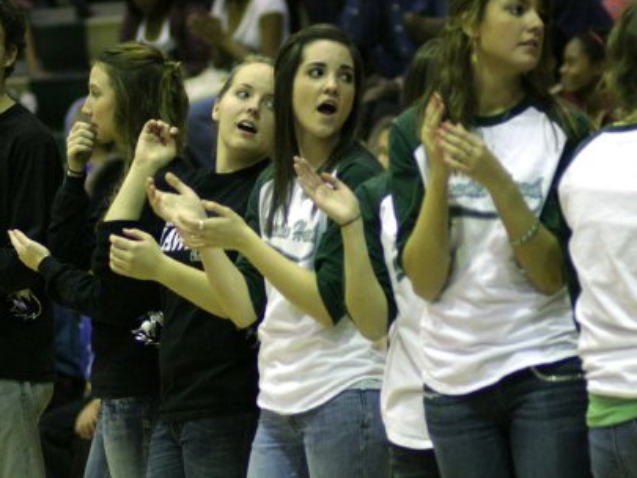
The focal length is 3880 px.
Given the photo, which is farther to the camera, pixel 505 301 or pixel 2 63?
pixel 2 63

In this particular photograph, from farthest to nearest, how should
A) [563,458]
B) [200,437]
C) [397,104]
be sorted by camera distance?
[397,104], [200,437], [563,458]

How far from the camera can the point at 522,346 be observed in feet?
19.9

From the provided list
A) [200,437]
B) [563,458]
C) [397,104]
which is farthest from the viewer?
[397,104]

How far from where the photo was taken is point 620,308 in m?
5.75

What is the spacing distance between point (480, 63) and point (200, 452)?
1.10 m

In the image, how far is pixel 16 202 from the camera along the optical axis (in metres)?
7.96

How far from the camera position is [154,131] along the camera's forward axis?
24.9ft

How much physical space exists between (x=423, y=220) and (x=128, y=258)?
3.18 feet

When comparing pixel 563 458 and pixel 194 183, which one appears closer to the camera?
pixel 563 458

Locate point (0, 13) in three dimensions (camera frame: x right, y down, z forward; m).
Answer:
(-0.66, -0.47, 8.09)

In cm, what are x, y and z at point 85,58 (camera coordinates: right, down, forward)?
(-116, -90, 1935)

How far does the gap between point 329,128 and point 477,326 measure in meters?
0.90

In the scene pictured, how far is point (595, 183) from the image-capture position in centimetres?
582

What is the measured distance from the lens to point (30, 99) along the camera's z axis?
720 inches

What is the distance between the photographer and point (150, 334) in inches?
306

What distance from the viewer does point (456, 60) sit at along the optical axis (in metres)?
6.36

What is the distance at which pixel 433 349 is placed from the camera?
6.23m

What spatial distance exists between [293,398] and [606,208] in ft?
3.45

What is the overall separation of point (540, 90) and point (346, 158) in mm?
658

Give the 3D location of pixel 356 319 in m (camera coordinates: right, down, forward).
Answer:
(0.06, 0.14, 6.56)

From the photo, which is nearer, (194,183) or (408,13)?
(194,183)

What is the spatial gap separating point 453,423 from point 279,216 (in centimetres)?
103
